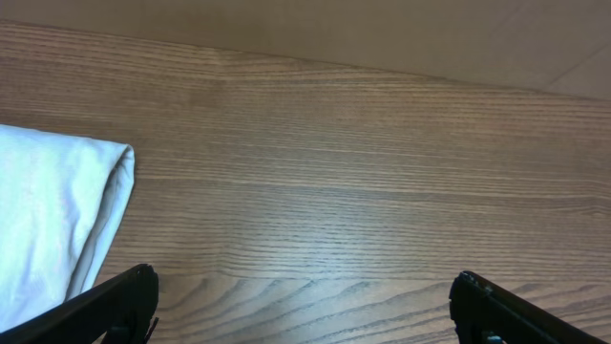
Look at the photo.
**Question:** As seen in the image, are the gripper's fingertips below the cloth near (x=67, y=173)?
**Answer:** yes

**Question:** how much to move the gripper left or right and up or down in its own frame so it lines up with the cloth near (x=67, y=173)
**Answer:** 18 cm to the left; 3 cm down

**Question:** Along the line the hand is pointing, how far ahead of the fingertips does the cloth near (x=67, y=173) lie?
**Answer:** 14 cm

